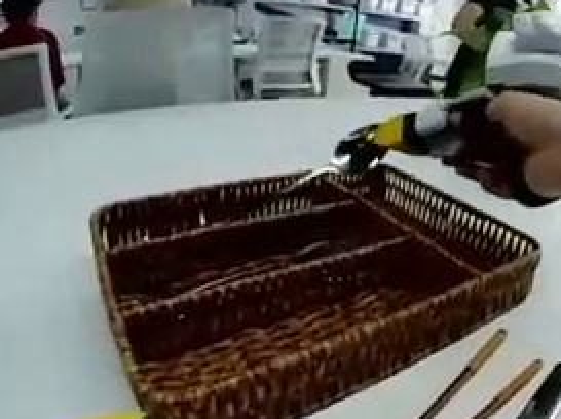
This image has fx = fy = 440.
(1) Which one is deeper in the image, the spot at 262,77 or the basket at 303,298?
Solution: spot at 262,77
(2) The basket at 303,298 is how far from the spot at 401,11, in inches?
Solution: 206.1
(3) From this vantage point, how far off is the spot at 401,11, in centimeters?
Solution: 472.8
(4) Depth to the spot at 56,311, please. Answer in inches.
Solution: 12.8
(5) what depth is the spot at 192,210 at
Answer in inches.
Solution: 16.6
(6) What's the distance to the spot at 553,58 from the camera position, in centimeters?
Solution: 25.2
